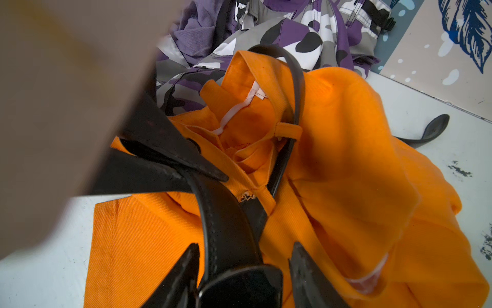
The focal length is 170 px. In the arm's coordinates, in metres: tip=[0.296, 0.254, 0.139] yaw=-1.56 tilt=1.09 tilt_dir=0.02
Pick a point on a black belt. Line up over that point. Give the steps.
Black belt: at (226, 226)
Where the gripper would land: (245, 250)
Offset right in the image ≈ -0.010 m
Offset up in the image ≈ 0.006 m
Image right, in the arm's axes = (cos(yaw), sin(yaw)) = (cos(-1.56), sin(-1.56)) = (0.011, -1.000)
Image up, in the arm's axes = (-sin(yaw), cos(yaw)) = (1.000, 0.011)
Move = offset right · image right + offset up · image up = -0.010 · (0.011, -1.000) + 0.006 · (1.000, 0.011) = (0.006, 0.010) m
Target = tip + move = (0.296, 0.254) + (0.006, 0.010) = (0.302, 0.264) m
Distance to move = √(0.006² + 0.010²) = 0.012 m
Lined up already (within 0.02 m)? 0.012 < 0.02, so yes
